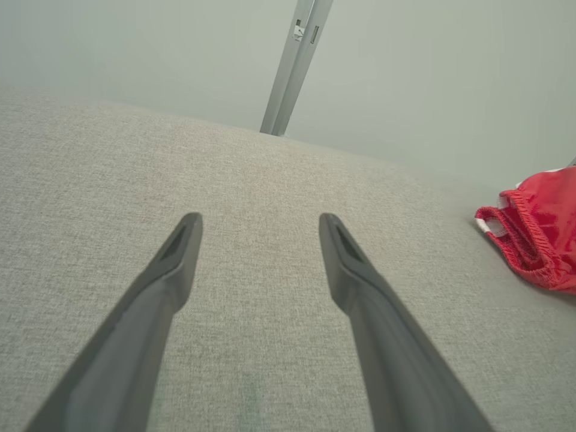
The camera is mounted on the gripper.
Are the camera and the garment seen at 569,234 separated by more than 0.75 metres? Yes or no? -> No
Are the camera and the point at 188,169 separated by more than 0.4 metres? Yes or no? -> No
Are the camera and the point at 417,362 separated by more than 0.04 metres? Yes or no? -> Yes
Are the camera and the point at 238,47 separated by more than 1 metre? Yes or no? -> No
